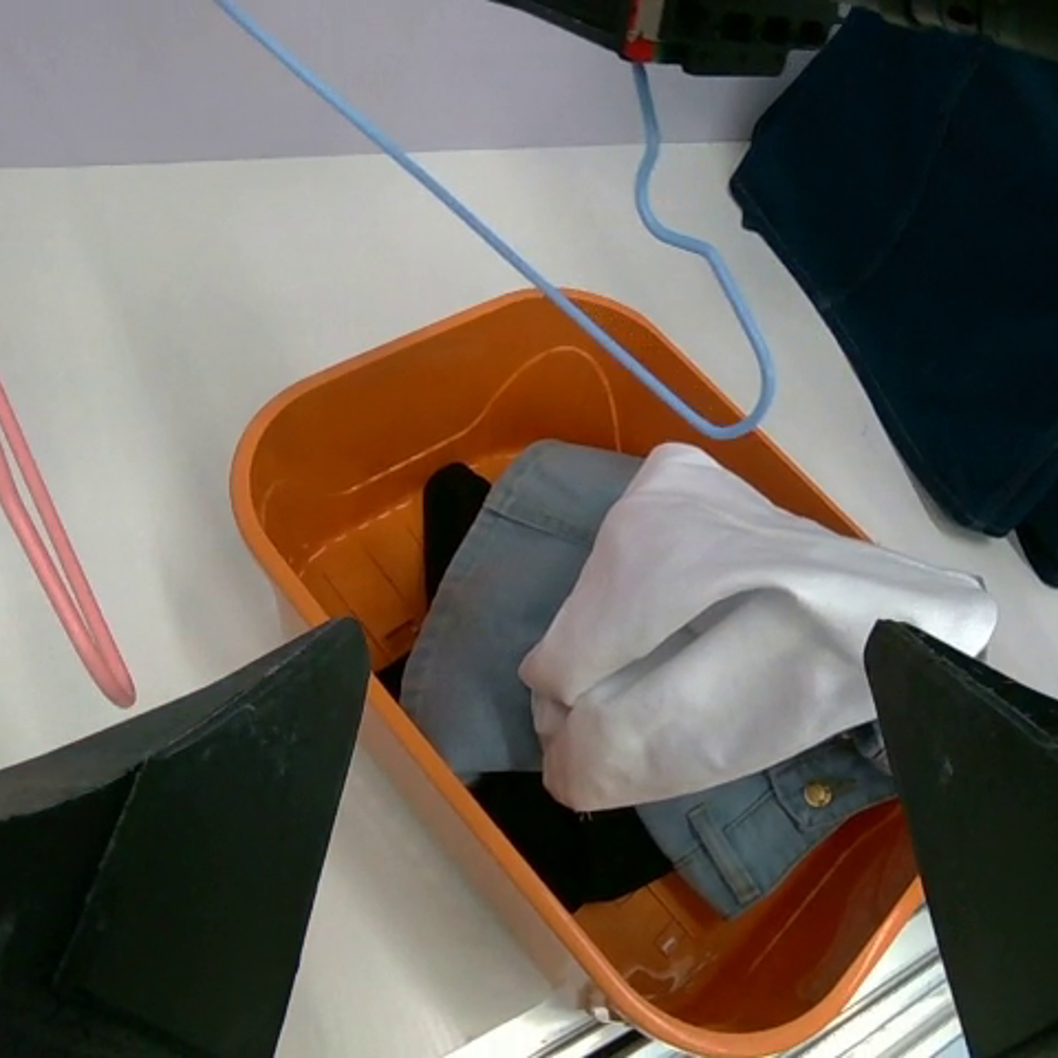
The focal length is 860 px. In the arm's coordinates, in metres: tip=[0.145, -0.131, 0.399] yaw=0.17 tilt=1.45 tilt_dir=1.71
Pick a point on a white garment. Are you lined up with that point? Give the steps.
White garment: pixel (697, 660)
Going straight down, the gripper lands at: (413, 952)
Error right in the picture ~ 0.079 m
Error up in the picture ~ 0.083 m
Picture right, in the arm's axes = (cos(yaw), sin(yaw)) = (cos(0.17), sin(0.17)) = (0.986, 0.169)
Picture up, in the arm's axes = (-sin(yaw), cos(yaw)) = (-0.169, 0.986)
Move = error right * picture right + error up * picture up = 0.079 * (0.986, 0.169) + 0.083 * (-0.169, 0.986) = (0.064, 0.095) m
New position = tip + move = (0.145, -0.131) + (0.064, 0.095) = (0.209, -0.036) m
Distance to move = sqrt(0.064**2 + 0.095**2) = 0.115 m
Lined up (within 0.02 m)? 0.115 >= 0.02, so no
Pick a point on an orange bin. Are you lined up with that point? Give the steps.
Orange bin: pixel (333, 461)
Going straight down, the gripper lands at: (413, 952)
Error right in the picture ~ -0.089 m
Error up in the picture ~ 0.240 m
Picture right, in the arm's axes = (cos(yaw), sin(yaw)) = (cos(0.17), sin(0.17)) = (0.986, 0.169)
Picture up, in the arm's axes = (-sin(yaw), cos(yaw)) = (-0.169, 0.986)
Move = error right * picture right + error up * picture up = -0.089 * (0.986, 0.169) + 0.240 * (-0.169, 0.986) = (-0.128, 0.222) m
New position = tip + move = (0.145, -0.131) + (-0.128, 0.222) = (0.017, 0.091) m
Distance to move = sqrt((-0.128)**2 + 0.222**2) = 0.256 m
Lined up (within 0.02 m)? 0.256 >= 0.02, so no
